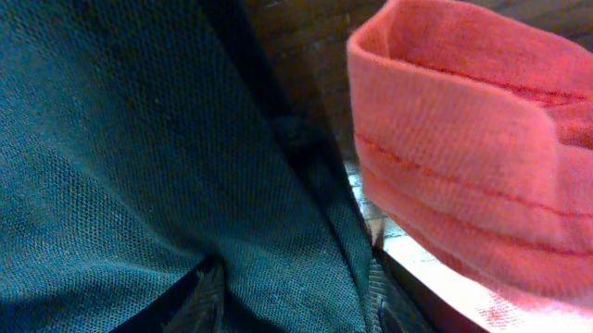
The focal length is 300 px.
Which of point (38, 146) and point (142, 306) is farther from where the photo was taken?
point (142, 306)

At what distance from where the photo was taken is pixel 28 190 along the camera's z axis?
7.9cm

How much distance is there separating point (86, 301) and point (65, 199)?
3.9 centimetres

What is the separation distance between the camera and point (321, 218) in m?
0.082

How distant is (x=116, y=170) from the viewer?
75 millimetres

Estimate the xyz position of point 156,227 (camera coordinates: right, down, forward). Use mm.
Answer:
(-38, 17, 83)

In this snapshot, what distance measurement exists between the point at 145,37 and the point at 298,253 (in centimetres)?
6.6

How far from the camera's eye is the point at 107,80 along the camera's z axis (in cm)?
6.4

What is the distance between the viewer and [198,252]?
89 mm

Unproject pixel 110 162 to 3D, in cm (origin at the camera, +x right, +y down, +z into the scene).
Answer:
(-4.5, -0.1, 7.4)

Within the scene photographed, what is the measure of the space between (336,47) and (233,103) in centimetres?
2.6

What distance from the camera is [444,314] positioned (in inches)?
2.29

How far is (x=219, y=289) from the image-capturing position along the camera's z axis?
8.8cm

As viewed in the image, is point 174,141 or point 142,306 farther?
point 142,306

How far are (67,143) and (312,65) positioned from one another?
2.45 inches

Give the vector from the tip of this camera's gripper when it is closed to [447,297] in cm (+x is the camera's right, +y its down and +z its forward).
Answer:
(5.3, 1.1, 0.8)

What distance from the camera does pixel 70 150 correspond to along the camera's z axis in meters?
0.074

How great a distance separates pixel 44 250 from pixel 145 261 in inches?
1.15

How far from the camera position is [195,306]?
0.069 metres

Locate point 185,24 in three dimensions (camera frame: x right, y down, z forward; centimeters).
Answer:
(-2.2, -2.8, 6.0)

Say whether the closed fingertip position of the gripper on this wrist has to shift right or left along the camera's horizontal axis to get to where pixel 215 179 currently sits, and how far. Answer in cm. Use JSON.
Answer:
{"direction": "left", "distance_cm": 2.0}

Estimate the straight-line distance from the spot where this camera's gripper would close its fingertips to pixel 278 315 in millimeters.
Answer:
16

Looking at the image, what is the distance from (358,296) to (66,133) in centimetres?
9.2

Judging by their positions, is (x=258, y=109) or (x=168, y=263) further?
(x=168, y=263)
